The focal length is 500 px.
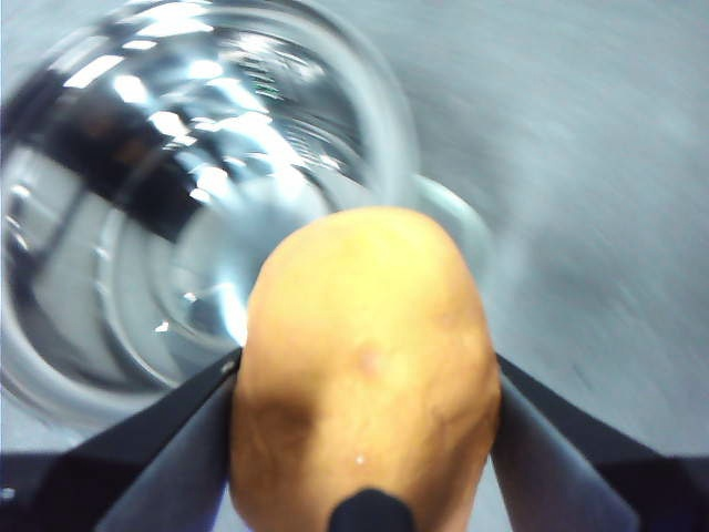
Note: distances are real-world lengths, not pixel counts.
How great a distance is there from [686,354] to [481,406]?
265mm

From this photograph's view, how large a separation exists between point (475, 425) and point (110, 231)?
0.30 meters

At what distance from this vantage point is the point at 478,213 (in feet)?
1.16

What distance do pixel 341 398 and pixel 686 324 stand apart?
298 mm

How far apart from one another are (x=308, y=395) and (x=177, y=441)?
0.03 metres

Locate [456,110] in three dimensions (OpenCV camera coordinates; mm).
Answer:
(72, -118, 384)

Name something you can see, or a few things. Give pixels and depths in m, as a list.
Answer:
- potato [367, 367]: 0.083 m
- pot [166, 221]: 0.341 m

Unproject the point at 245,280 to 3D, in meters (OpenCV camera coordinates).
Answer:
(-0.079, 0.011, 0.336)

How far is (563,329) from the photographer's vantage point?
316 mm

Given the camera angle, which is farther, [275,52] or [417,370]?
[275,52]

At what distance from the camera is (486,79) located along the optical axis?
1.270 feet

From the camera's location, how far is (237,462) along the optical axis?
0.318ft

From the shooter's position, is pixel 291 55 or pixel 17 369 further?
pixel 291 55

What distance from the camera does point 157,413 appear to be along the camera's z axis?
0.09 m

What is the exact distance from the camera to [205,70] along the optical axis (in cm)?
30.2

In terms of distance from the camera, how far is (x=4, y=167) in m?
0.27

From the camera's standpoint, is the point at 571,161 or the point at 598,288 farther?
the point at 571,161

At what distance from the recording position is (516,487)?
10.4 centimetres
